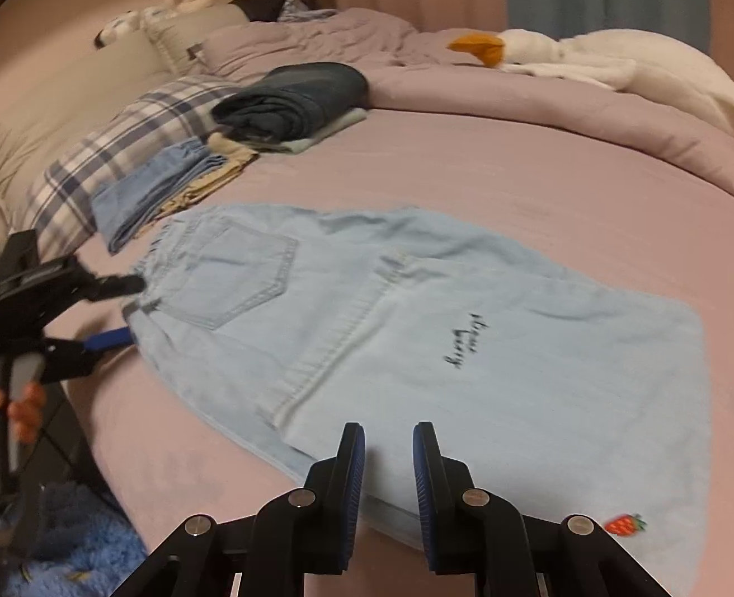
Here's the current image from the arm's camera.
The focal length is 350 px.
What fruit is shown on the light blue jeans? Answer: There is a small red strawberry with green leaves on them.
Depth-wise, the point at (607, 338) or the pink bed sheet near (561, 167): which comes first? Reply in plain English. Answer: The point at (607, 338), it seems.
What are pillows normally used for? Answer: They are normally used to support the head while resting or sleeping.
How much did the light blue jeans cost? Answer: The photo doesn't show what the jeans cost, so I can't tell.
